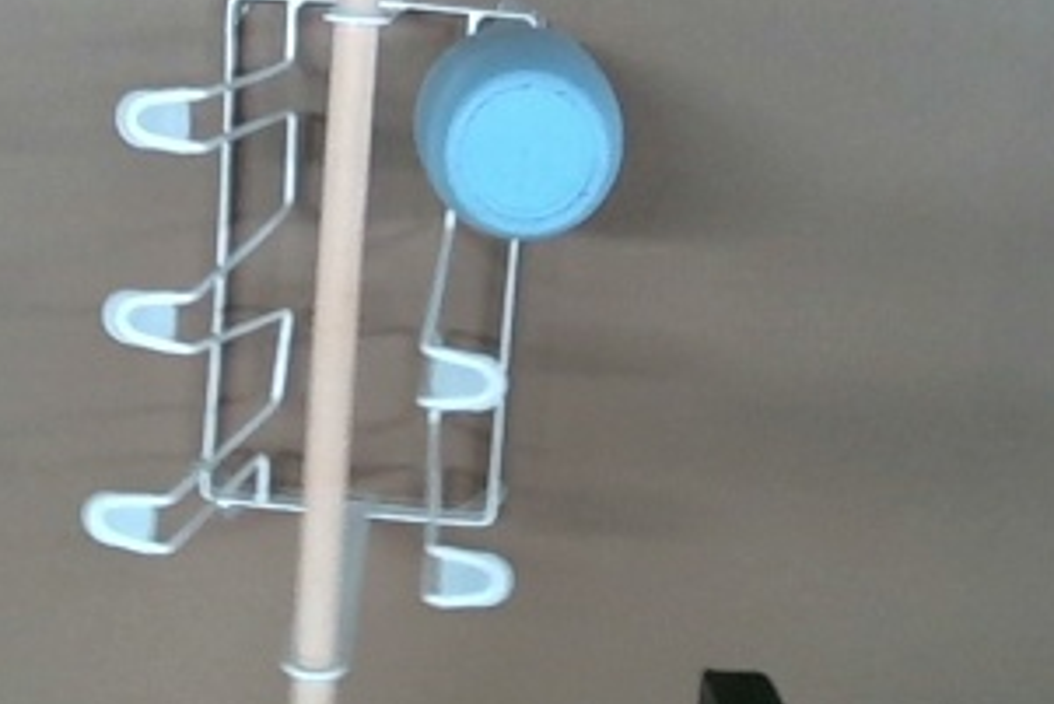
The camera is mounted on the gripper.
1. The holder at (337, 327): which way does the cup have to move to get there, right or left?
left
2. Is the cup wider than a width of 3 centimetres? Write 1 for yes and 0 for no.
1
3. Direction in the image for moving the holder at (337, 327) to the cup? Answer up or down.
up
